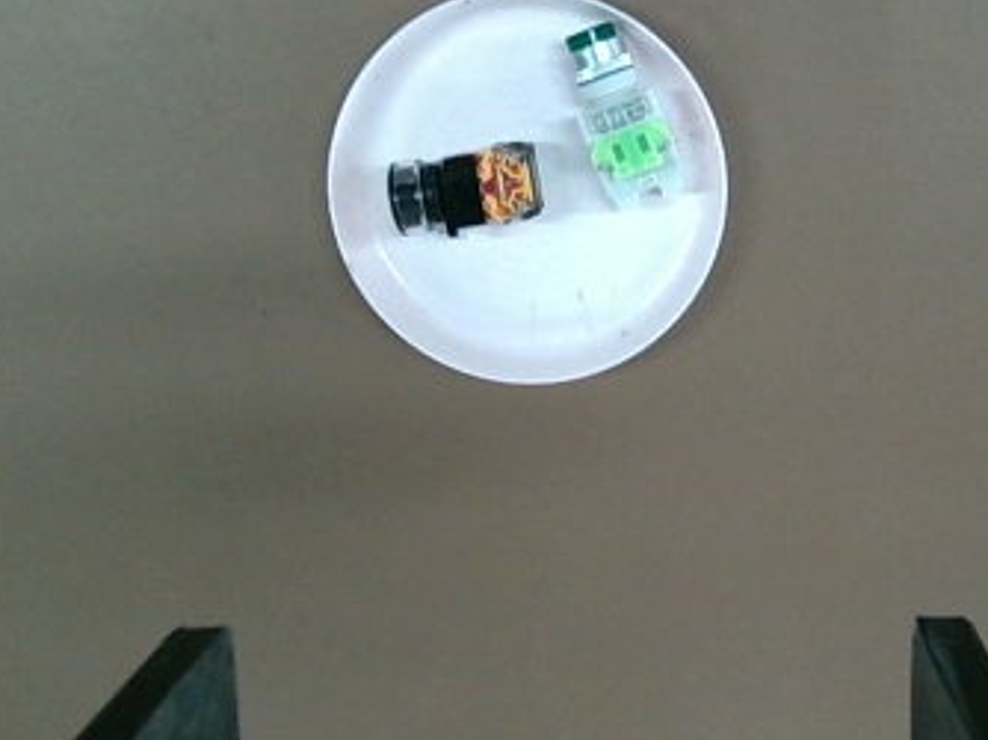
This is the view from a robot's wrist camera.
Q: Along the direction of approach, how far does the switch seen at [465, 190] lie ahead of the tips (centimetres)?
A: 35.9
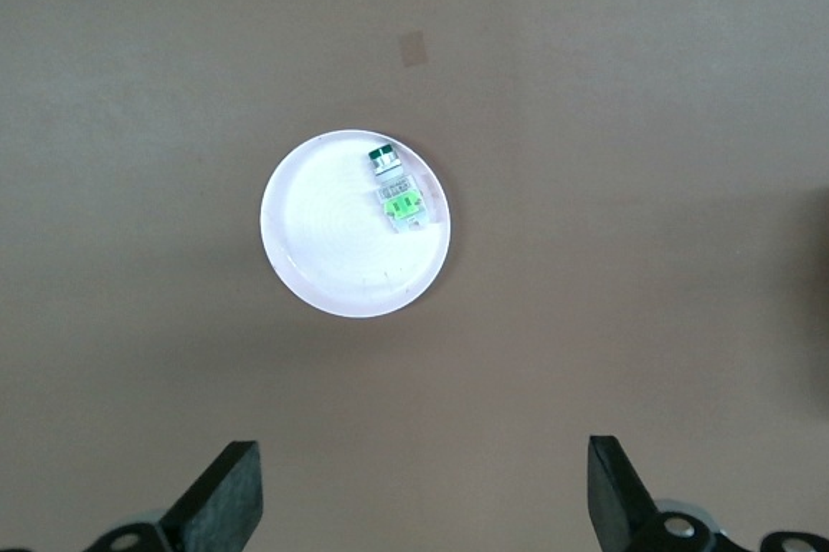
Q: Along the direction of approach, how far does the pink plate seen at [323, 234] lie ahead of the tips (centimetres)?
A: 39.7
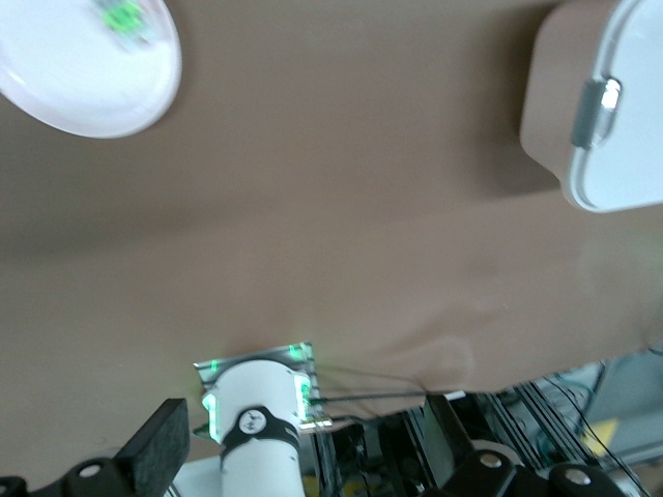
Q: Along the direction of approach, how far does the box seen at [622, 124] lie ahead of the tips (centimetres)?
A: 25.0
